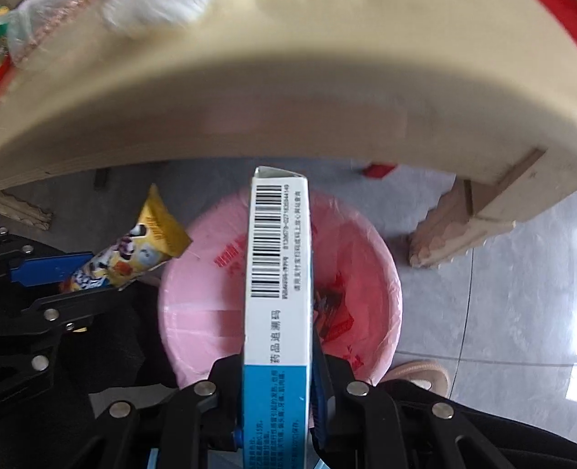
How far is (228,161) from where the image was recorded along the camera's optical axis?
0.65 meters

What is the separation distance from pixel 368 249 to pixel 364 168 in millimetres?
354

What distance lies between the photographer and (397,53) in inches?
3.79

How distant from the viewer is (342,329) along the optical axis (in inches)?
18.09

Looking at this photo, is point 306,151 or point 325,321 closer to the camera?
point 306,151

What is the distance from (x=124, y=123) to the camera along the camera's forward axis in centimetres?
15.5

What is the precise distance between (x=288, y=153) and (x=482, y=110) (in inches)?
5.58

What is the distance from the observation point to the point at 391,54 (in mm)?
97

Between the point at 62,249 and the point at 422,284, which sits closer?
the point at 422,284

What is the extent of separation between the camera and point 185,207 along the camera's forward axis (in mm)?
634

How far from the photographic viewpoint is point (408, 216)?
540mm

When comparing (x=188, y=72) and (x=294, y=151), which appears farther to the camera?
(x=294, y=151)

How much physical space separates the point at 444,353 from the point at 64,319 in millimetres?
577

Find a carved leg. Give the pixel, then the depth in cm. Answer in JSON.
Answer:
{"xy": [453, 228], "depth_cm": 30.0}

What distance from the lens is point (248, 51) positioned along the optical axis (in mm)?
109

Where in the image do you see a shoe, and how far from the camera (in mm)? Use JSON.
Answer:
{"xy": [426, 375], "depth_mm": 400}

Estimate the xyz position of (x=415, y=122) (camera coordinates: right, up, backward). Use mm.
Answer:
(67, 61, -130)

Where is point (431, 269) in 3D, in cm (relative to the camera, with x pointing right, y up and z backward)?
(28.3, -6.4, -50.0)

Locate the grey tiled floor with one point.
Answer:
(534,304)

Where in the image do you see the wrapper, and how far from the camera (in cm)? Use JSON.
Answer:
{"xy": [139, 250], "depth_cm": 11.9}

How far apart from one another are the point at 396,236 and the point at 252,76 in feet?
1.58
